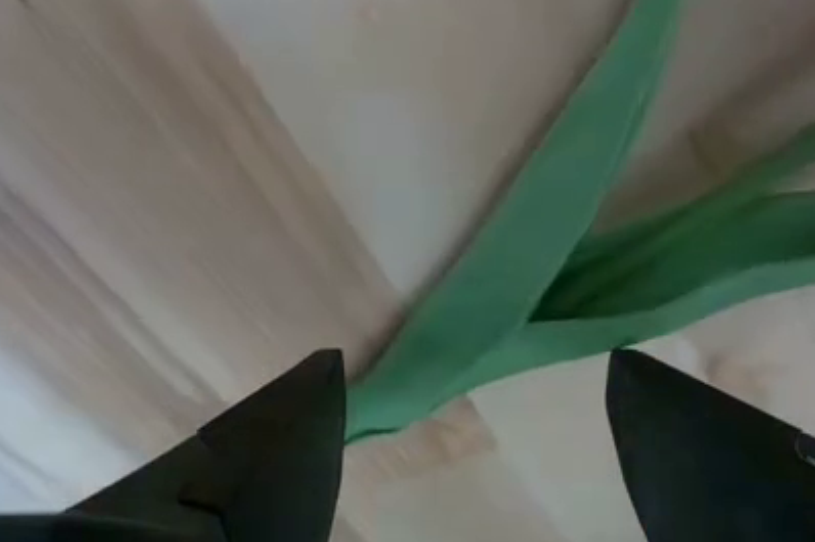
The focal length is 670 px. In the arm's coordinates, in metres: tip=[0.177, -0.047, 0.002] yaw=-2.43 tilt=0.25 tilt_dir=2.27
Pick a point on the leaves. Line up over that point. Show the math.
Leaves: pixel (480, 373)
Spot straight below the gripper: (473, 345)
Offset right in the picture: about 0.001 m
Offset up in the picture: about -0.008 m
Picture right, in the arm's axes = (cos(yaw), sin(yaw)) = (cos(-2.43), sin(-2.43)) = (-0.757, -0.653)
Picture up, in the arm's axes = (-sin(yaw), cos(yaw)) = (0.653, -0.757)
Move = offset right * picture right + offset up * picture up = 0.001 * (-0.757, -0.653) + (-0.008) * (0.653, -0.757) = (-0.006, 0.005) m
Goal = tip + move = (0.177, -0.047) + (-0.006, 0.005) = (0.171, -0.042) m
Distance to move = sqrt((-0.006)^2 + 0.005^2) = 0.008 m
Already lined up (within 0.02 m)? 0.008 < 0.02, so yes
